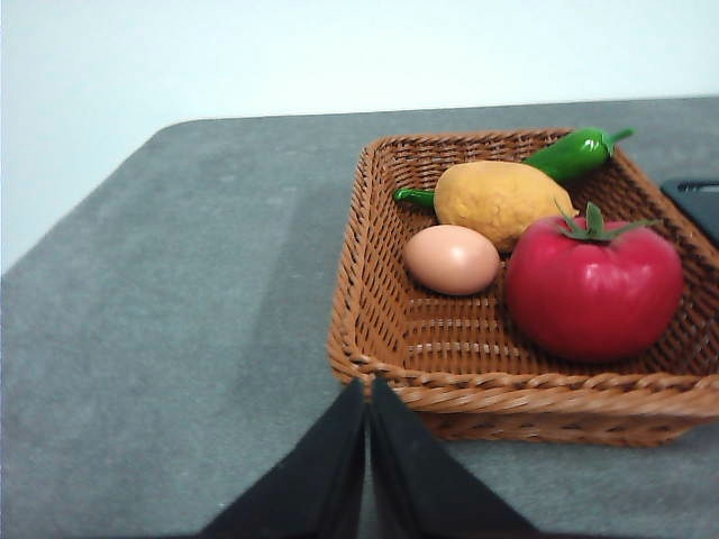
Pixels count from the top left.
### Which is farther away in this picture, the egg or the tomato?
the egg

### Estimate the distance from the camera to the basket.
0.268 m

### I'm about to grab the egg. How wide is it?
0.058 m

